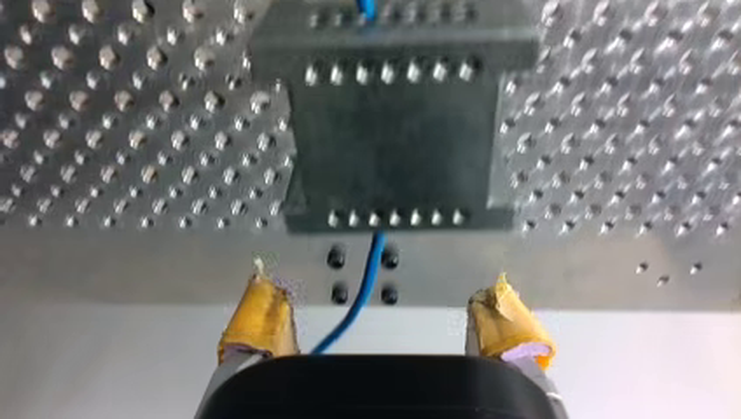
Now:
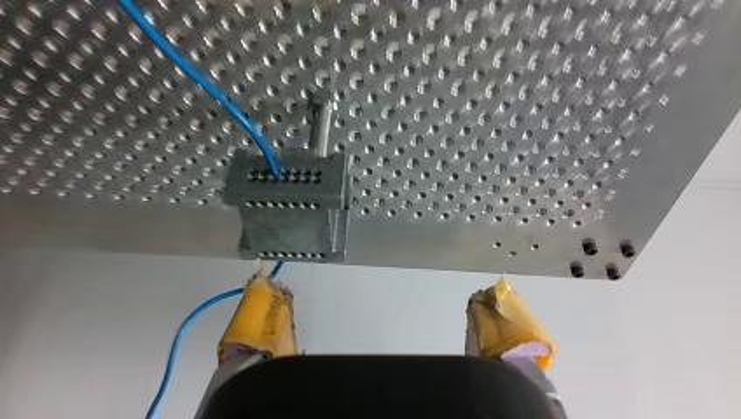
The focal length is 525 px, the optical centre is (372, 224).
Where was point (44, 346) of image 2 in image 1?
out of view
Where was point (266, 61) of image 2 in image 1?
out of view
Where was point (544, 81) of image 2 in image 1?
out of view
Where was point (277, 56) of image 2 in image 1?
out of view
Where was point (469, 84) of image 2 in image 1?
out of view
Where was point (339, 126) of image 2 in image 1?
hidden
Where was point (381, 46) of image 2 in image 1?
out of view
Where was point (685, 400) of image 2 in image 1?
out of view
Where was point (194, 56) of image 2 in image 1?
out of view
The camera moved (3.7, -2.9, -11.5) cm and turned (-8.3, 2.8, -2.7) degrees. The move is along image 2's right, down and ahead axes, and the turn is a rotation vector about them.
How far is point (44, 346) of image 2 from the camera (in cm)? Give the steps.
In image 1: out of view, so can't triangulate
Estimated depth: about 55.9 cm
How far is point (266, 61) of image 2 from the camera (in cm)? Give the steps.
In image 1: out of view, so can't triangulate
Estimated depth: about 30.4 cm
